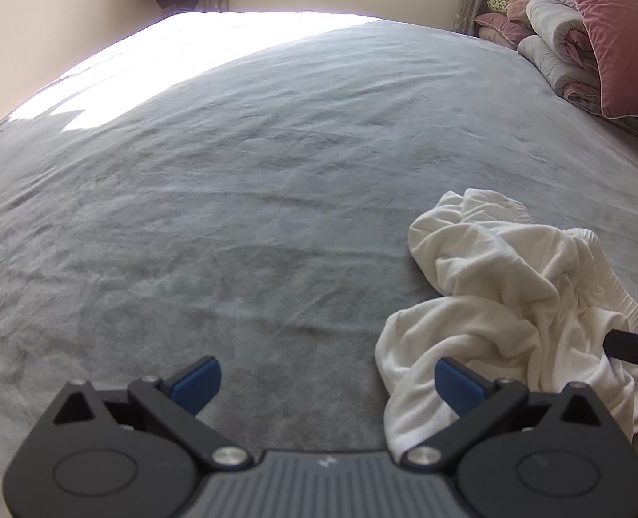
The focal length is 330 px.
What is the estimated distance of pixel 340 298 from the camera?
208 millimetres

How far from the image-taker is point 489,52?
33.42 inches

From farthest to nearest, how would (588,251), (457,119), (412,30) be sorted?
(412,30) > (457,119) > (588,251)

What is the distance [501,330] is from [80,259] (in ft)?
1.005

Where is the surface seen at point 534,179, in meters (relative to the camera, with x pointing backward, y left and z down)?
(-0.325, -0.253, -0.098)

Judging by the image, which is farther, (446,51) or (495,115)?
(446,51)

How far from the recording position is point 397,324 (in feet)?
0.621

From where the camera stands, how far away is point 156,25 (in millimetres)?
999

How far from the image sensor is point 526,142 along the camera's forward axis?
39.0cm

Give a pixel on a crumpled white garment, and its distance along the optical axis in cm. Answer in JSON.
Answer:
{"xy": [499, 305], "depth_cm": 17.4}

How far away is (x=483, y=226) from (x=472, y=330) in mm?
75

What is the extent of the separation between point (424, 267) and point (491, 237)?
0.052 meters

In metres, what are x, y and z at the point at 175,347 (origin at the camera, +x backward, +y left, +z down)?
(-0.180, 0.086, 0.052)

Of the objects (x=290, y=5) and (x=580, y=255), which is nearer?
(x=580, y=255)

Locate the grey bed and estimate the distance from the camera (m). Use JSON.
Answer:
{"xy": [241, 199], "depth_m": 0.270}

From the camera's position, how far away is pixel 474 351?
6.51 inches

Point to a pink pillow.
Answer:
(615,34)

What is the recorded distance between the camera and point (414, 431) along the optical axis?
0.134 metres

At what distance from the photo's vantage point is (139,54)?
0.714m

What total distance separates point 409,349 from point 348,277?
0.064 metres
